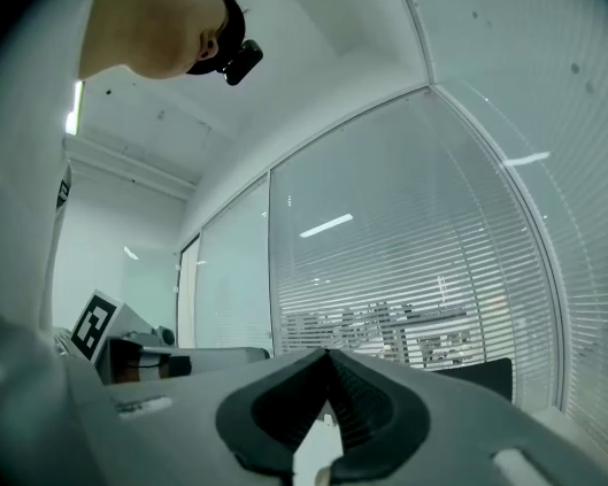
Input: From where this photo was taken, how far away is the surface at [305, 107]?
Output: 128.0 centimetres
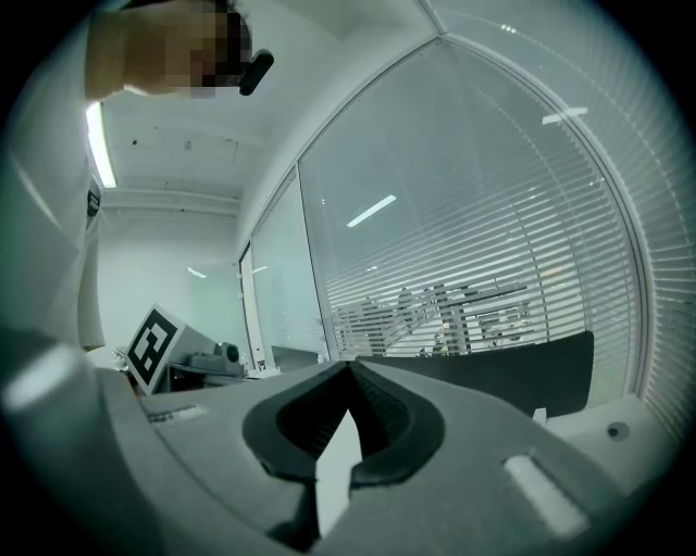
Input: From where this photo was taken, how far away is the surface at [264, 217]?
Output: 145.6 centimetres
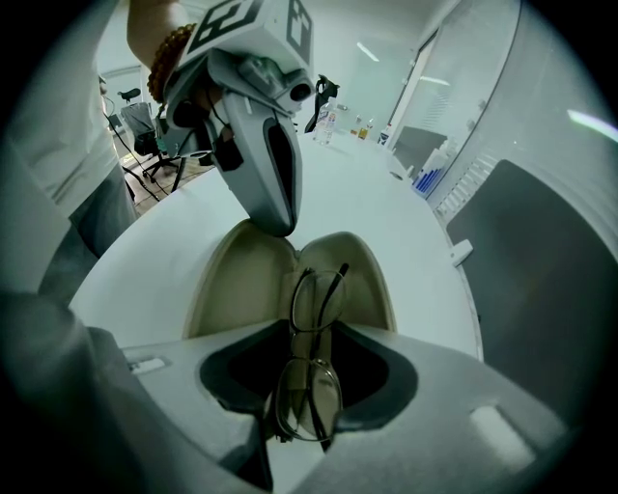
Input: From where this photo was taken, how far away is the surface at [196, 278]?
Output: 12.4 centimetres
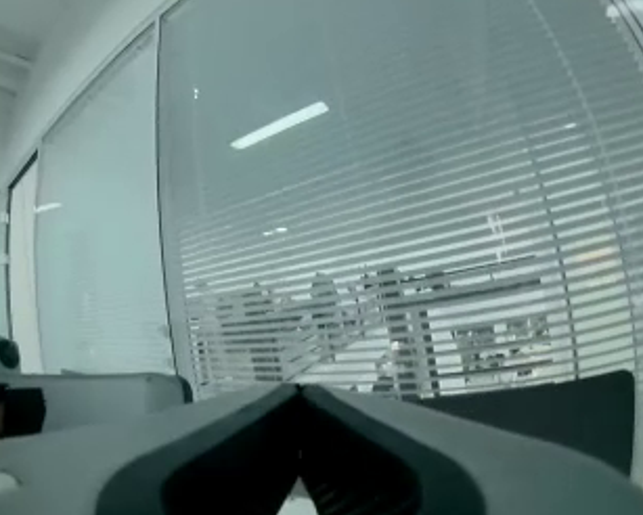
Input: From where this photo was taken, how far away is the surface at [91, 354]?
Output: 100.6 centimetres
